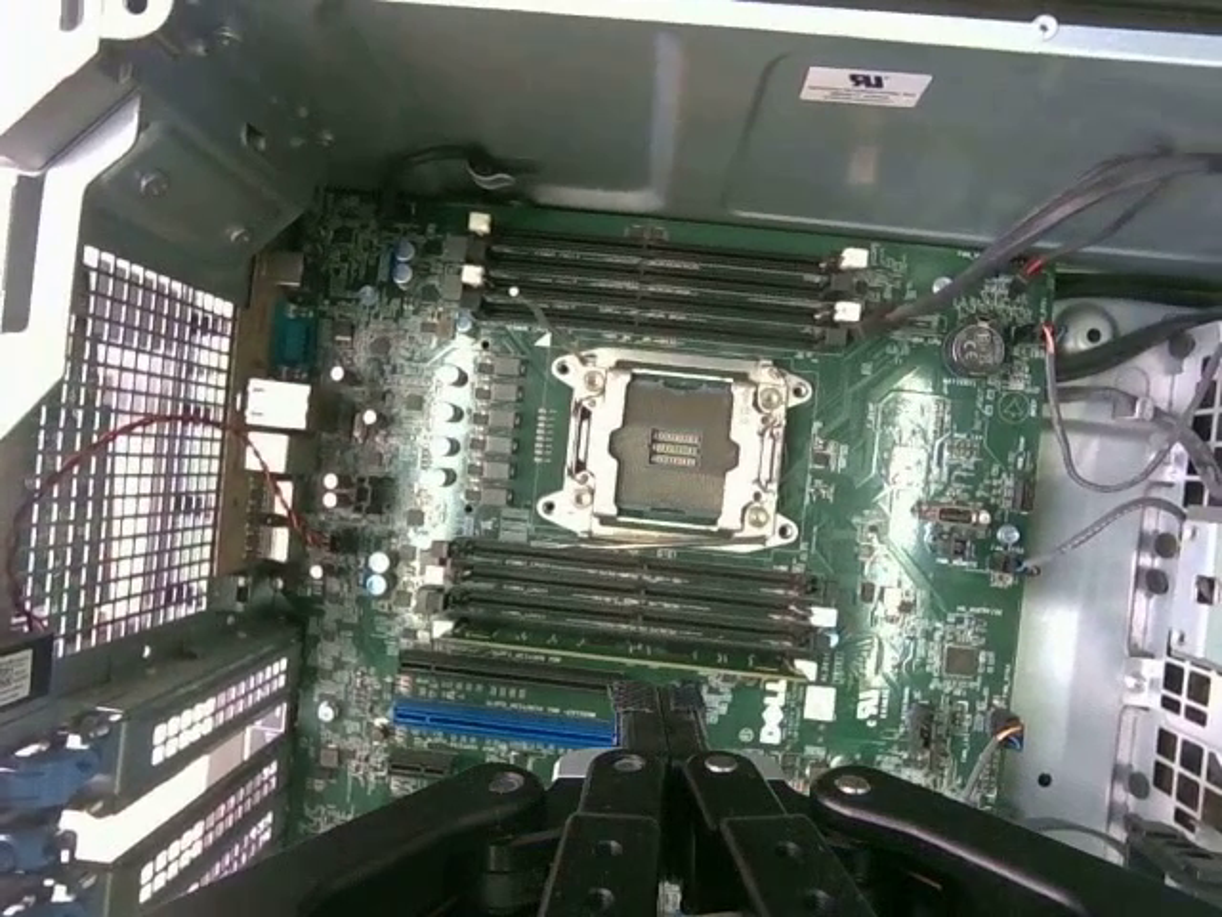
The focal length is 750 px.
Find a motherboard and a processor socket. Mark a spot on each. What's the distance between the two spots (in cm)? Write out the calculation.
Motherboard: pixel (621, 449), depth: about 29.8 cm
Processor socket: pixel (676, 434), depth: about 29.7 cm
Difference across the image: about 2.3 cm
Depth difference = 29.8 - 29.7 = 0.1 cm
Straight-line distance = sqrt(difference across the image^2 + depth difference^2) = sqrt(2.3^2 + 0.1^2) = 2.3 cm
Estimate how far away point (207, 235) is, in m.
0.23
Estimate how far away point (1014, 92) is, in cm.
18.5
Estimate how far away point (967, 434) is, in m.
0.30
